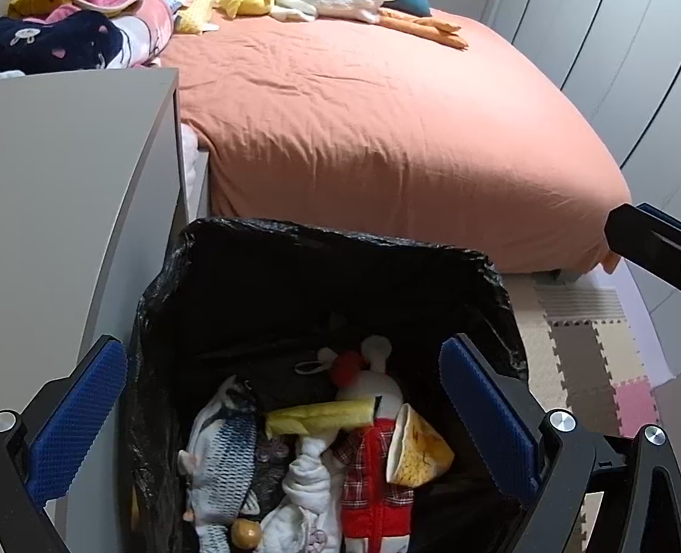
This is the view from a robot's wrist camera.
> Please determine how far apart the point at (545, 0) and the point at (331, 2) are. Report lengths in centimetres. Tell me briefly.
Somewhere around 190.1 cm.
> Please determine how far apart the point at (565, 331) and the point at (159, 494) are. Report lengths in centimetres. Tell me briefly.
Somewhere around 143.2 cm.
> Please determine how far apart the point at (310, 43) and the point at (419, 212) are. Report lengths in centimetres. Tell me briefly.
Somewhere around 67.9 cm.
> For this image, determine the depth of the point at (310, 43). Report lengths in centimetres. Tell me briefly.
Somewhere near 109.6 cm.
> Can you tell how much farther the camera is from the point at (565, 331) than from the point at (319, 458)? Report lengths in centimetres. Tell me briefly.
Close to 85.9 cm.
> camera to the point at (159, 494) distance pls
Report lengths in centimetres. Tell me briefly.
Roughly 21.3 cm.
